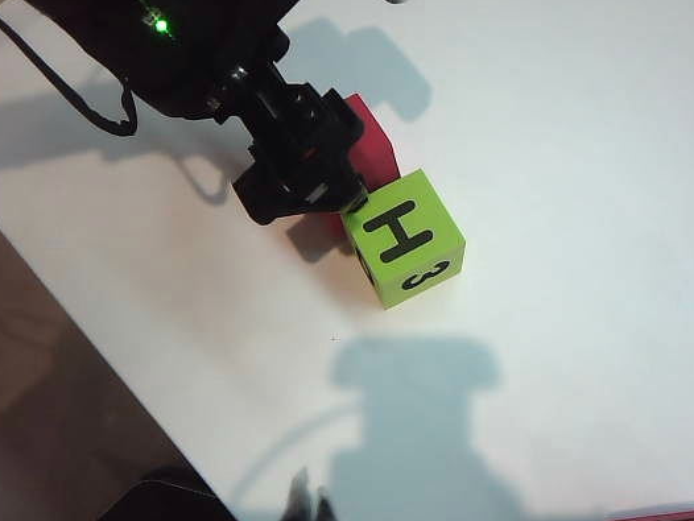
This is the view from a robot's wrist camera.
From where this photo was taken, how far away is the point at <28, 398>? A rough figure will do. 117 cm
From where this photo was taken, how far away is the point at <144, 437>? A rough figure will do. 111 cm
From where this photo was taken, how far away is the point at <42, 350>? A rough figure will do. 120 cm
From where this photo was taken, how far away is the point at <614, 66>? A rough figure will do. 39 cm
From where this photo was taken, how far away is the point at <32, 269>? A rough figure will do. 40 cm
From where this photo was taken, how far away is the point at <449, 143>? A rough figure will do. 39 cm
Tell me how far into the scene the point at <90, 323> sits, measured from the camera. A rough figure will do. 38 cm
How far is the point at <144, 437> located from the point at <32, 269>? A rough figure will do. 80 cm
